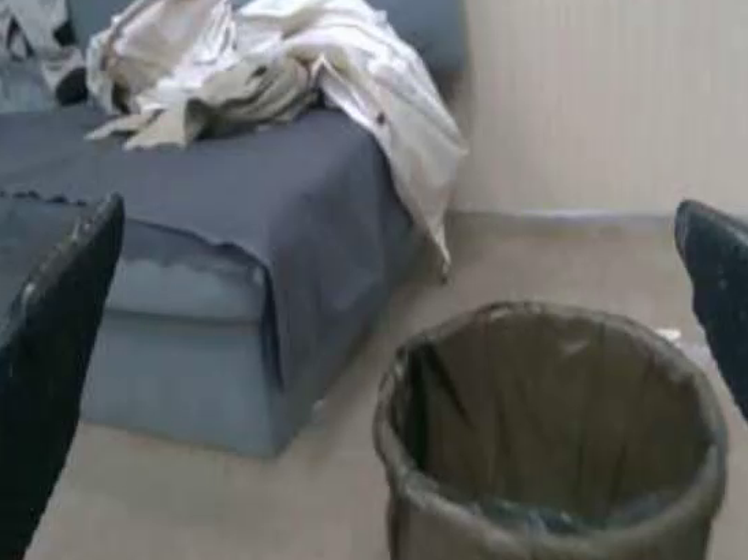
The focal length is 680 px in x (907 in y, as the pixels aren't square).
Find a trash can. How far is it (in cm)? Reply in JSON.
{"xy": [550, 440], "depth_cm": 60.7}
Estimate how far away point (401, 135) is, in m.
1.110
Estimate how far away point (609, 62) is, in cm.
131.3
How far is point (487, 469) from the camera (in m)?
0.625
